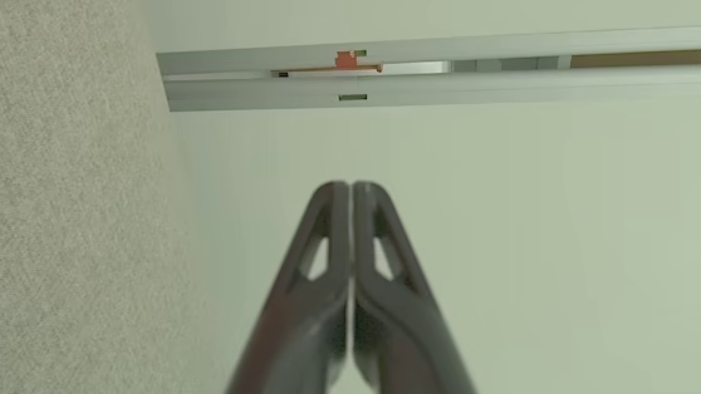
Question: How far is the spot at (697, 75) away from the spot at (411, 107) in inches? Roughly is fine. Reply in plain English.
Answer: The distance from the spot at (697, 75) to the spot at (411, 107) is 14 inches.

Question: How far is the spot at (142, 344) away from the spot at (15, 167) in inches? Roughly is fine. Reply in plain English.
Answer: The distance from the spot at (142, 344) to the spot at (15, 167) is 6 inches.

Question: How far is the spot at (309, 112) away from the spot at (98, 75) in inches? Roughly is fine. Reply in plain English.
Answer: The distance from the spot at (309, 112) to the spot at (98, 75) is 18 inches.

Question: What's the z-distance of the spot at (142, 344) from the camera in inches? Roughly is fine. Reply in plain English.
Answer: In this image, the depth of the spot at (142, 344) is roughly 14 inches.

